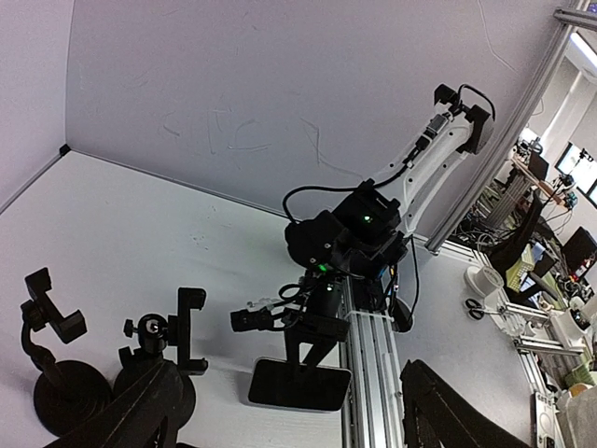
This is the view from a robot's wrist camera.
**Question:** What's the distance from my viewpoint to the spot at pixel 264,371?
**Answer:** Approximately 40.3 cm.

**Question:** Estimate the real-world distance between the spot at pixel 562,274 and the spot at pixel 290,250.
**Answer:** I'd say 451.6 cm.

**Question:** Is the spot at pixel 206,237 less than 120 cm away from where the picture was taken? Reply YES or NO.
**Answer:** YES

